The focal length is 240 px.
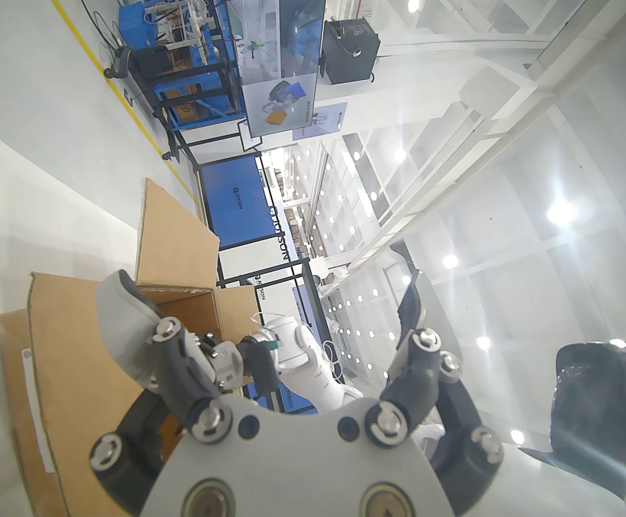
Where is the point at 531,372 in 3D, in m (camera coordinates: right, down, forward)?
(4.163, 1.956, 3.870)

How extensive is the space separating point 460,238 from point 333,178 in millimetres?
3214

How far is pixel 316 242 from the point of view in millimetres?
6417

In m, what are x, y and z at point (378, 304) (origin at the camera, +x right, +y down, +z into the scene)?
(2.200, 1.153, 6.486)

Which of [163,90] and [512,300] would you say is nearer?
[163,90]

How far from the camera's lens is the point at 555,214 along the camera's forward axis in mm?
3648

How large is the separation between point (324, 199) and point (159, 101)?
4611 millimetres

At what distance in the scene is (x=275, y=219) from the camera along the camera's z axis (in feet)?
11.07

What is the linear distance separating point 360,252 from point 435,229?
186.8 cm

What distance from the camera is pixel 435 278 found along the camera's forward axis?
5236 millimetres

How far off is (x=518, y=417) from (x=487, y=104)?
547.8 cm

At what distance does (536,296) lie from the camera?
3.80 meters

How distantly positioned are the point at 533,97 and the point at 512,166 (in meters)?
1.13

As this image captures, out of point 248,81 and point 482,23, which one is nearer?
point 248,81

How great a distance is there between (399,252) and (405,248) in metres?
0.18

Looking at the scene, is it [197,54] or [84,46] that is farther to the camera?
[197,54]

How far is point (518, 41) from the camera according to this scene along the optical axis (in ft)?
9.75

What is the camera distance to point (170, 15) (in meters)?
2.15

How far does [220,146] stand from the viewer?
11.032 ft

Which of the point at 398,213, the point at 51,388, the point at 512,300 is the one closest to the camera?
the point at 51,388

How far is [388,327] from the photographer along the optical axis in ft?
20.23

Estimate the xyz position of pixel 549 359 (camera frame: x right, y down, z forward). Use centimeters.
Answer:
(430.4, 165.0, 366.9)

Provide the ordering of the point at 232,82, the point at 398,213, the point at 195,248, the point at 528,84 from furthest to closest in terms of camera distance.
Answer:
the point at 398,213 → the point at 528,84 → the point at 232,82 → the point at 195,248
